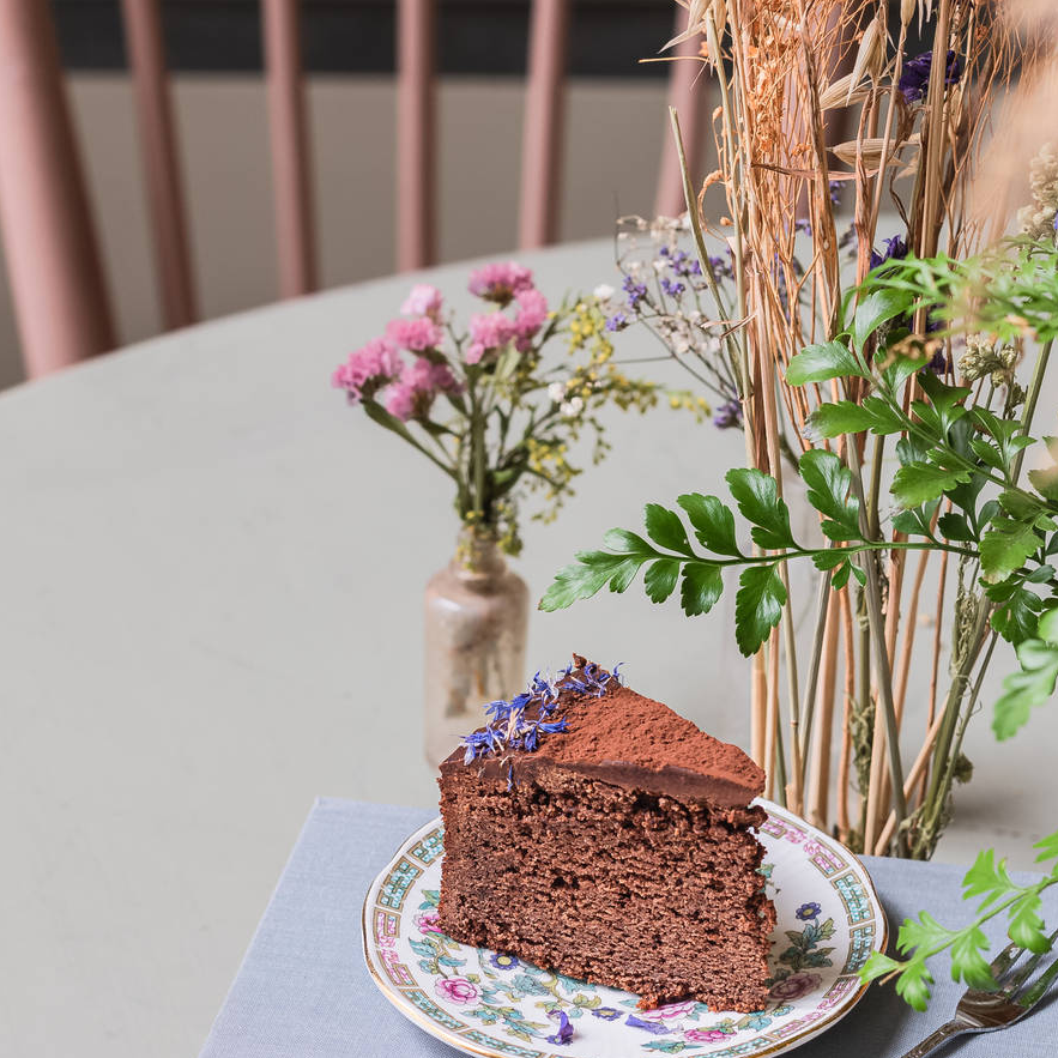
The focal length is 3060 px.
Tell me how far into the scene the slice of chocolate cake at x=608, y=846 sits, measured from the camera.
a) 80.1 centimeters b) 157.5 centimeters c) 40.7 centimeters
a) 80.1 centimeters
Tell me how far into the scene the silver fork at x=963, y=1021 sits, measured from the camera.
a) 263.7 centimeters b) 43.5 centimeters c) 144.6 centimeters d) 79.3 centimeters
d) 79.3 centimeters
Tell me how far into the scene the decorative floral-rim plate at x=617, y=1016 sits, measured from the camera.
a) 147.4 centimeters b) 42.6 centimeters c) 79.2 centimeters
c) 79.2 centimeters
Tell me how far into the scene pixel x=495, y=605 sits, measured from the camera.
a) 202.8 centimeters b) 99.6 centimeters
b) 99.6 centimeters
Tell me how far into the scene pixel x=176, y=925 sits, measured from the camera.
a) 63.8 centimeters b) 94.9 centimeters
b) 94.9 centimeters
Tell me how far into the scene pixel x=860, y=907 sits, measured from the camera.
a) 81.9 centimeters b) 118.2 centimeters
a) 81.9 centimeters
